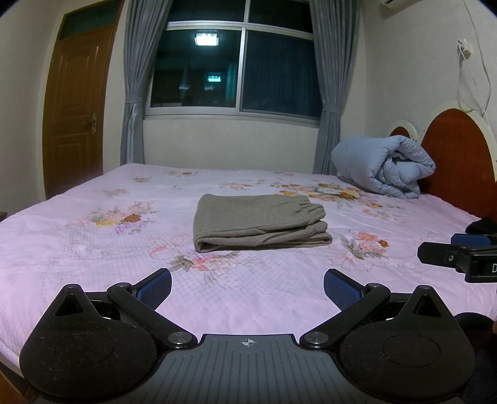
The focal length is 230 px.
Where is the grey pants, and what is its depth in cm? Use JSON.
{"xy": [258, 222], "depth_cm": 48.0}
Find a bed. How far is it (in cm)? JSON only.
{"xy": [93, 248], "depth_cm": 38.4}
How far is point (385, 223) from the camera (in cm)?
65.9
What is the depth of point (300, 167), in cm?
203.2
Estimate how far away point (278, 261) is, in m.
0.408
